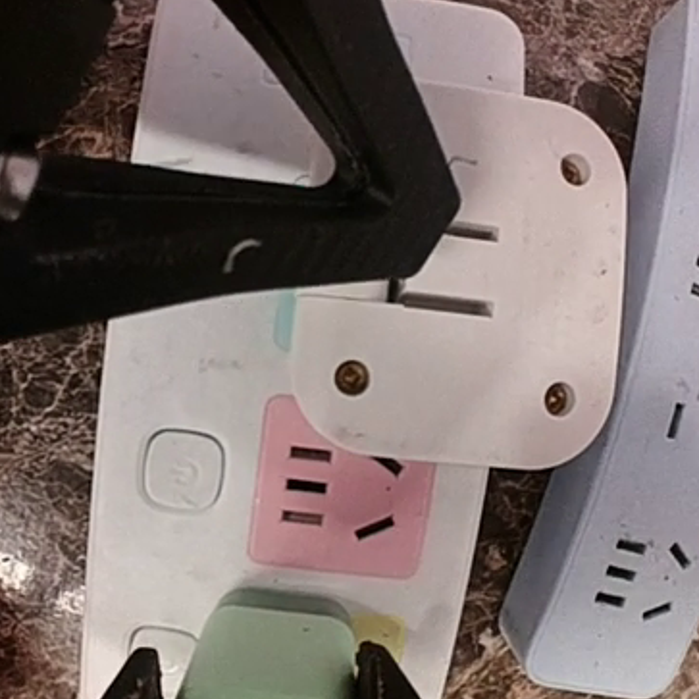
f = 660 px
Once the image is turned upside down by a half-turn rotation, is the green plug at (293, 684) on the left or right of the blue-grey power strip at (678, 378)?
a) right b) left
a)
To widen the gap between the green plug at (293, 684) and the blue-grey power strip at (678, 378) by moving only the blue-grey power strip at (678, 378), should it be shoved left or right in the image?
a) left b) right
b)
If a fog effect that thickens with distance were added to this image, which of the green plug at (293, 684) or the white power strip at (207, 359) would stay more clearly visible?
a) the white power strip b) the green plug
b)
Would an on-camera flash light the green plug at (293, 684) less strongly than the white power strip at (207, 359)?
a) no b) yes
a)
